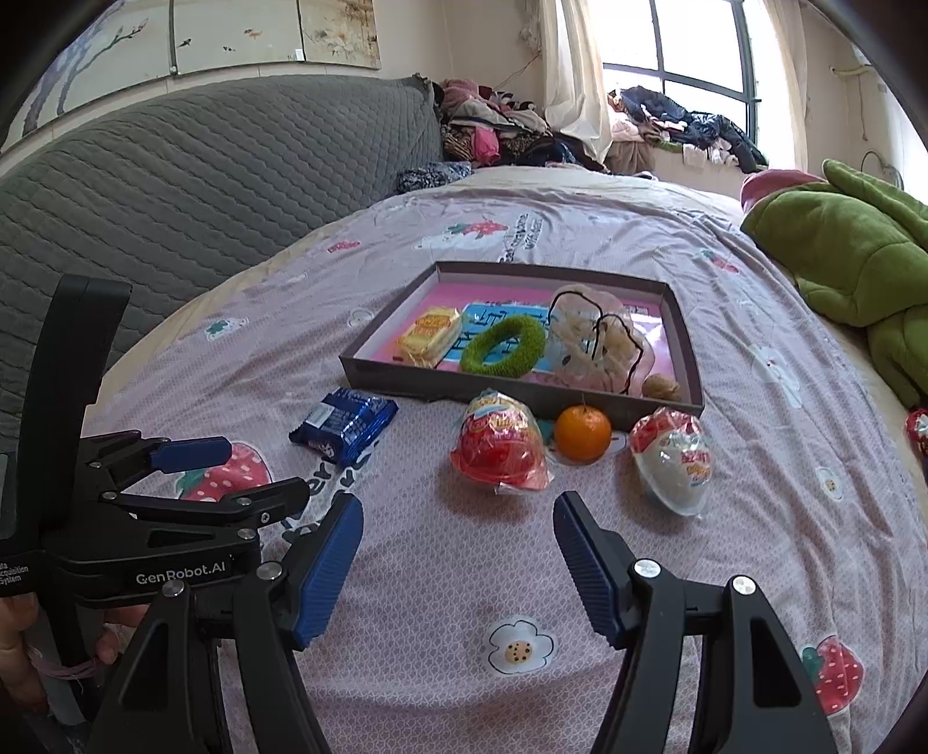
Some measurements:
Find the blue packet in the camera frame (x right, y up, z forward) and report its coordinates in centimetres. (-8.2, -1.5, 24.2)
